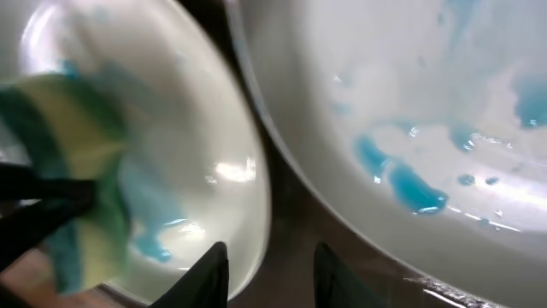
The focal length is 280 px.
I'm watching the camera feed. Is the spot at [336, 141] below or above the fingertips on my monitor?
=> above
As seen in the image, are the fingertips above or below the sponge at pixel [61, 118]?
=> below
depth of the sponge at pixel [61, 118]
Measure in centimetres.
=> 12.7 cm
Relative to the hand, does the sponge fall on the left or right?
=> left
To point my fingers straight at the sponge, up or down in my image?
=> up
